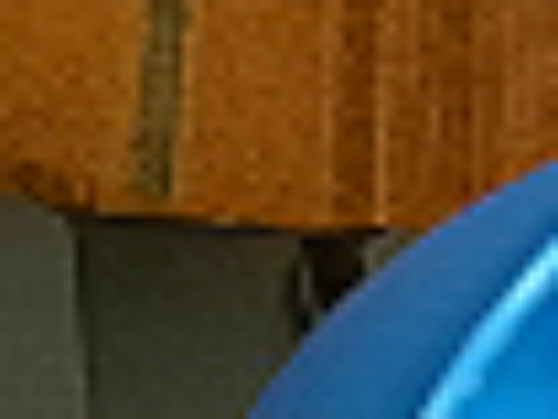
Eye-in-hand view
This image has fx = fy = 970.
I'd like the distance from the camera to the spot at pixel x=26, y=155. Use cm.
82.8 cm
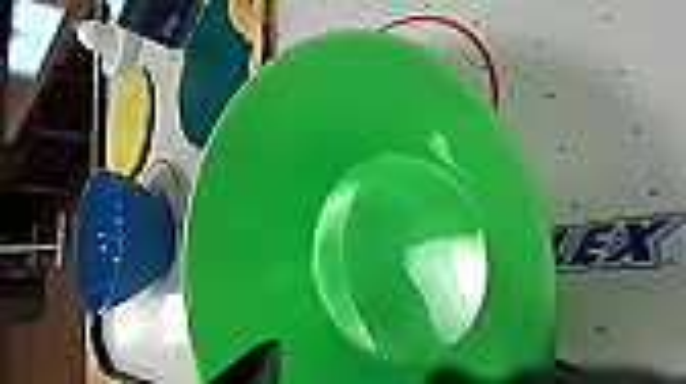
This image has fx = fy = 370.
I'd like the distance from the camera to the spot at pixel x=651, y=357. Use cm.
13.5 cm
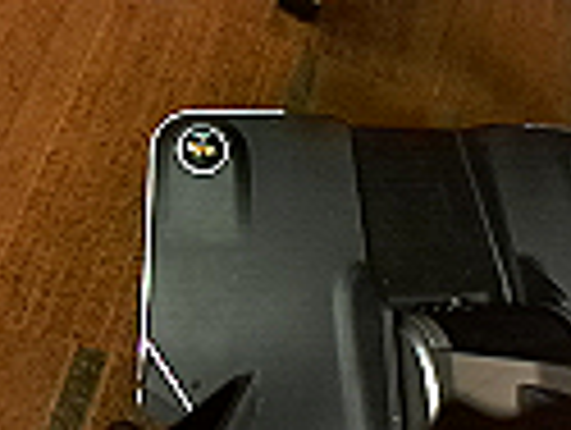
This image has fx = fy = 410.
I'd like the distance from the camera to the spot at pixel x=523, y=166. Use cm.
51.6 cm
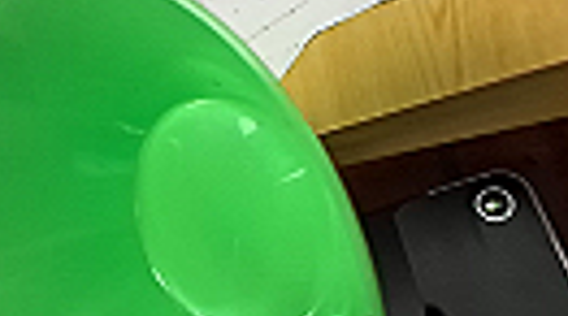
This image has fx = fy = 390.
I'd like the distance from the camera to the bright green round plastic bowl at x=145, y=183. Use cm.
18.9 cm
